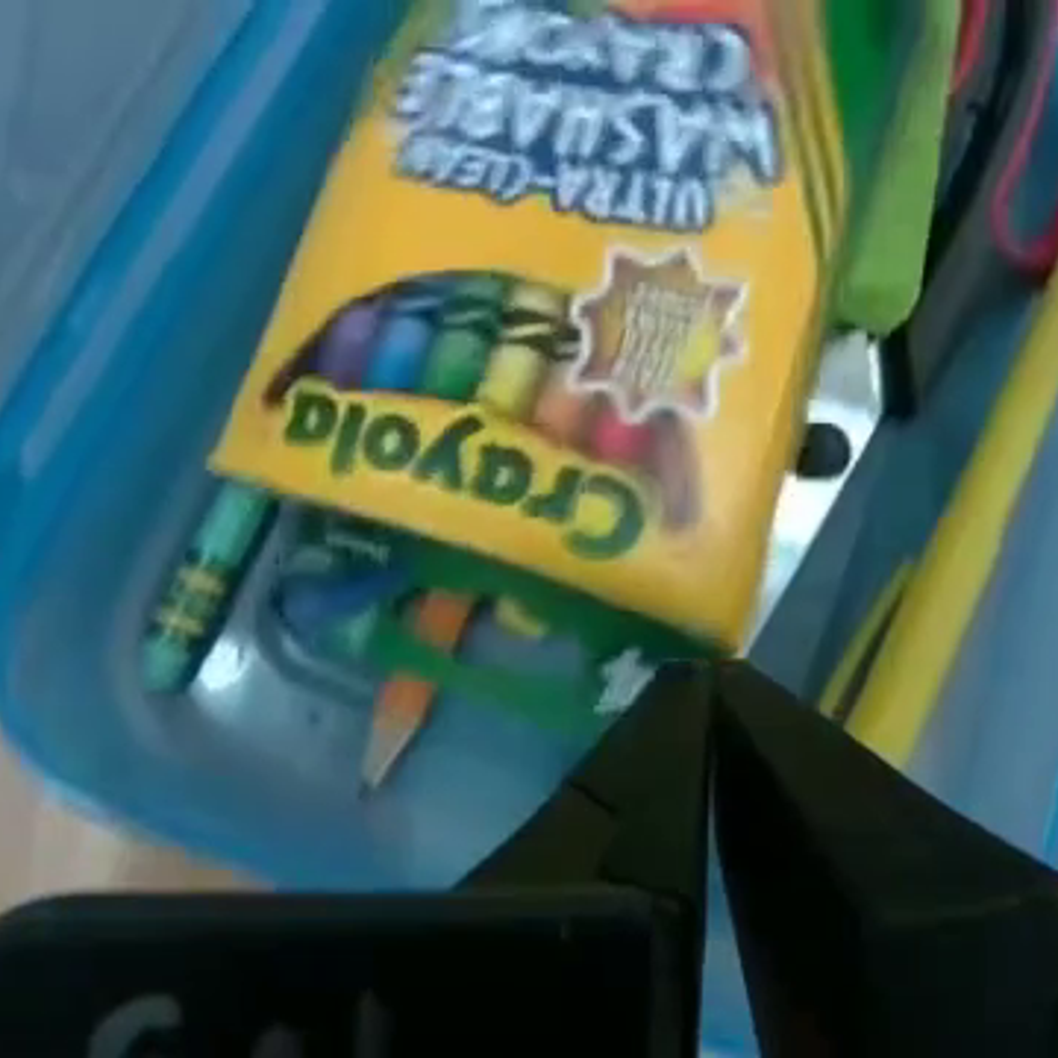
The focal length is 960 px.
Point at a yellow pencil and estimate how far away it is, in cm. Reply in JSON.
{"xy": [944, 589], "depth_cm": 15.7}
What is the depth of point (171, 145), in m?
0.163
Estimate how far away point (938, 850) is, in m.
0.063
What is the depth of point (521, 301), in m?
0.115
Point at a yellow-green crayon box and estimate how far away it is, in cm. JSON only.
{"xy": [527, 383], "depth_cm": 11.4}
